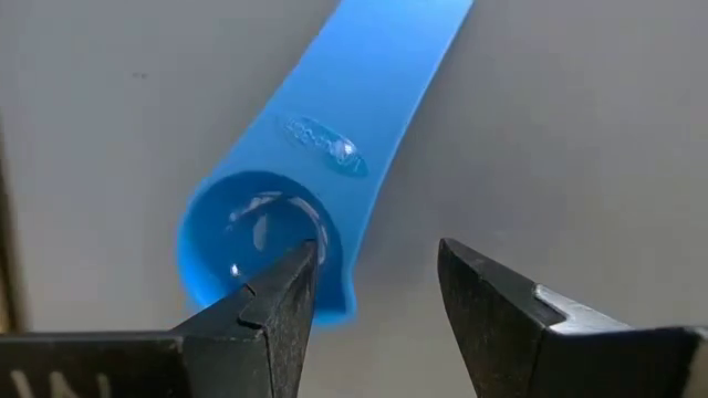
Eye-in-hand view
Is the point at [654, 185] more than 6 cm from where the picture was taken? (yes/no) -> Yes
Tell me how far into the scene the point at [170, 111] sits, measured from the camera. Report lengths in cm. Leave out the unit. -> 13.5
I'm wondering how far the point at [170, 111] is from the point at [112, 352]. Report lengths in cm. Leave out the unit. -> 12.1
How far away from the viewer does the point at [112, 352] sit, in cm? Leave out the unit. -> 3.5
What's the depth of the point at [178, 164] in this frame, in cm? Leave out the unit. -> 13.8
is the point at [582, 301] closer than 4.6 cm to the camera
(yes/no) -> No
